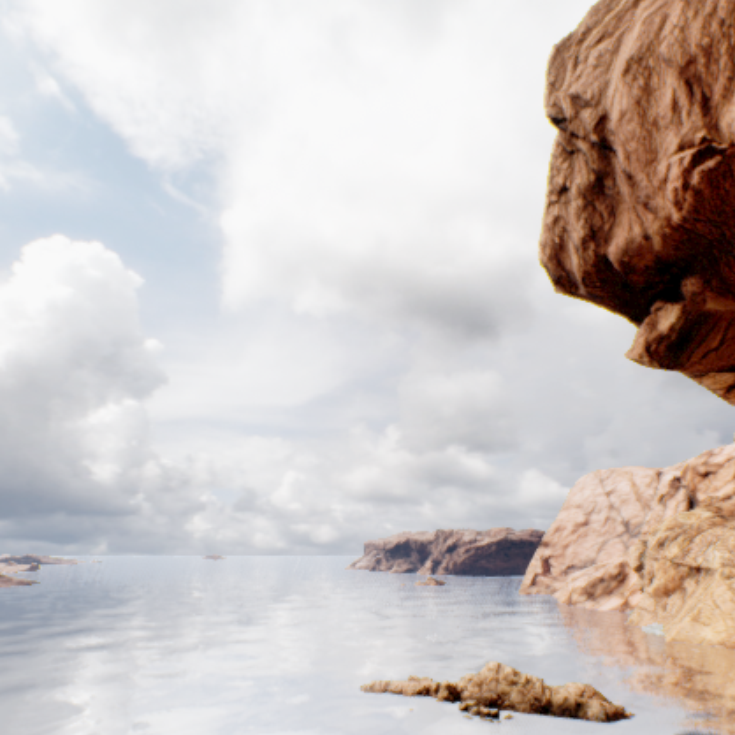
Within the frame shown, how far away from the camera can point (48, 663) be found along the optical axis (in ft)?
150

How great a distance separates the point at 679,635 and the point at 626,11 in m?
61.5

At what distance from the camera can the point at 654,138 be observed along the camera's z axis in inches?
763

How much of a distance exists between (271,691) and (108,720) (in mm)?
11263

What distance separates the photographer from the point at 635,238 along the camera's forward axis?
21800 millimetres

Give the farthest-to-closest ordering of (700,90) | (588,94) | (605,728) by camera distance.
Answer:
(605,728), (588,94), (700,90)

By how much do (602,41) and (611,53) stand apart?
1.11 meters

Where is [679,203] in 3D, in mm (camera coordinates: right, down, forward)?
(9548, -4851, 18689)

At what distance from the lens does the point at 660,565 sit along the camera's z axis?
73.6m

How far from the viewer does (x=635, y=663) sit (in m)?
48.3

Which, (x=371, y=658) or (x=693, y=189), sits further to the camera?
(x=371, y=658)

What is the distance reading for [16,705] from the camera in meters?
33.1

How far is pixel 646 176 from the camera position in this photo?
2018cm

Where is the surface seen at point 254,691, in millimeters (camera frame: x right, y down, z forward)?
(-8212, 23524, 37470)

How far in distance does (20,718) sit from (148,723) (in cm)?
829

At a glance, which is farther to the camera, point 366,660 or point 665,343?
point 366,660

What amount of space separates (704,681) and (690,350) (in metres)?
35.1

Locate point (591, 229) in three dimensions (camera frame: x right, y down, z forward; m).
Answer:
(9.12, -5.40, 24.56)

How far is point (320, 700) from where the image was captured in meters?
35.6

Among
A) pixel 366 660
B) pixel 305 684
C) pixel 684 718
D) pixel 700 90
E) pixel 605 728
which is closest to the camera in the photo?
pixel 700 90

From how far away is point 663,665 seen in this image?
47607 mm

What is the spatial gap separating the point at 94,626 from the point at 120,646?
53.9 ft

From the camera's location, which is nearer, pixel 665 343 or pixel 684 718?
pixel 665 343
